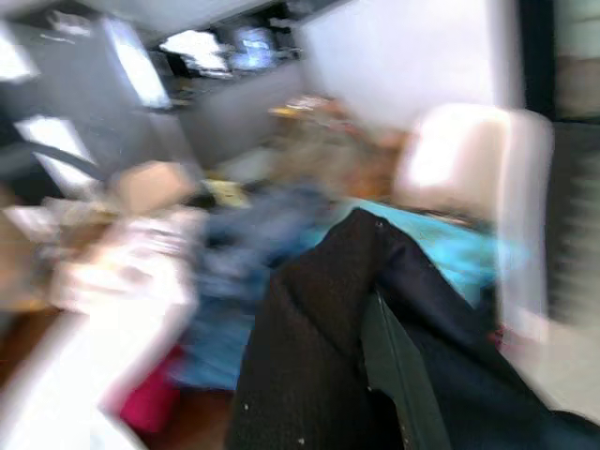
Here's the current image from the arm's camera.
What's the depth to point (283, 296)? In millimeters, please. 97 millimeters
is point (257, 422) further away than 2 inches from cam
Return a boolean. true
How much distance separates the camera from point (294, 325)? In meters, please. 0.086 meters
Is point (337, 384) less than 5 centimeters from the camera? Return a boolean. false
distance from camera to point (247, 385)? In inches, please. 3.3 inches
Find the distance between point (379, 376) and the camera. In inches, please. 3.0 inches
